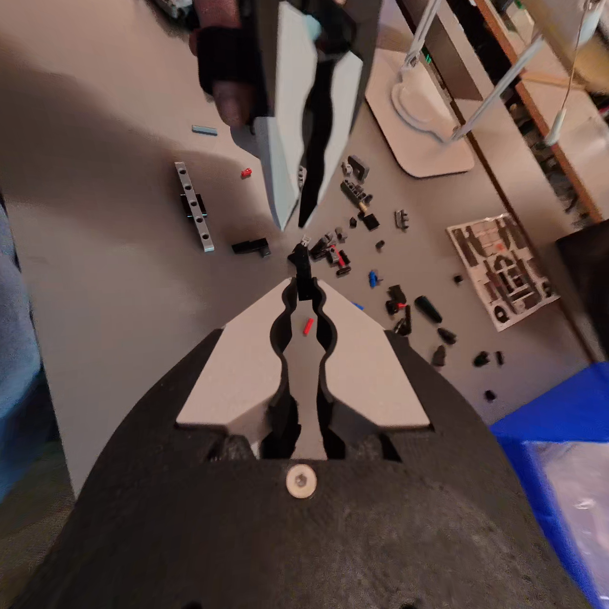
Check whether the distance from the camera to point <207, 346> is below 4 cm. No
